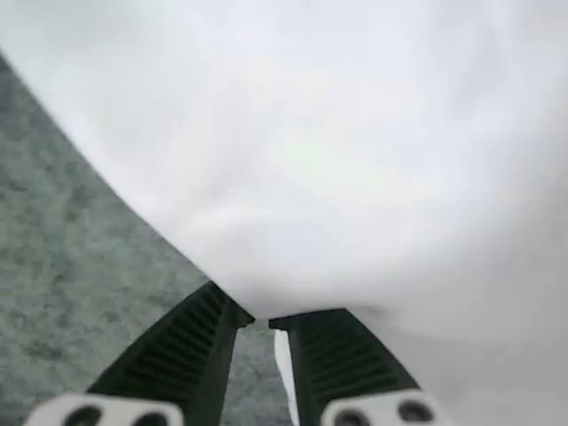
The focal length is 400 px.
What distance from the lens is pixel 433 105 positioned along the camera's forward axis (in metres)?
0.098

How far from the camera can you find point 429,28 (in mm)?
90

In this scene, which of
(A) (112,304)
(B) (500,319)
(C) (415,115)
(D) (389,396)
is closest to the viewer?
(D) (389,396)

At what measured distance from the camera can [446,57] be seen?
9.2 cm

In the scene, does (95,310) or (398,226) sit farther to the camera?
(95,310)

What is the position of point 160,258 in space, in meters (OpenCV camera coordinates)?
(-0.044, 0.015, 0.132)

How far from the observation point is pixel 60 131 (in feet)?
0.368

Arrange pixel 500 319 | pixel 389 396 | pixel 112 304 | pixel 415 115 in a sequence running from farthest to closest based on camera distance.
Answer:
pixel 112 304
pixel 500 319
pixel 415 115
pixel 389 396

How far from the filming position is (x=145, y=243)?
5.09 inches

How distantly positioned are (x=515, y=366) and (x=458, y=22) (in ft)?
0.369

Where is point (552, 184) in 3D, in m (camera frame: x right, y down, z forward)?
(0.066, -0.007, 0.102)

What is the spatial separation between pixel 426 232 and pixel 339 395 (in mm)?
48

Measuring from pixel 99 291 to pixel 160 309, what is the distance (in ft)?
0.074

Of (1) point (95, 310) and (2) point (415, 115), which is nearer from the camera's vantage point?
(2) point (415, 115)

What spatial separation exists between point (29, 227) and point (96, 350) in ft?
0.194

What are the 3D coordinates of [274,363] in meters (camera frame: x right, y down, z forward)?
(-0.007, 0.056, 0.151)

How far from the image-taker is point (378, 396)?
0.080 meters

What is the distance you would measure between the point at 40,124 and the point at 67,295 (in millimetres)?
67

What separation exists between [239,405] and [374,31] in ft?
0.492

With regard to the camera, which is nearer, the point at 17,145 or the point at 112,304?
the point at 17,145

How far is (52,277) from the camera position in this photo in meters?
0.144

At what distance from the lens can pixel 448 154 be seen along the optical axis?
102 mm

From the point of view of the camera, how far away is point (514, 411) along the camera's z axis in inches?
5.81
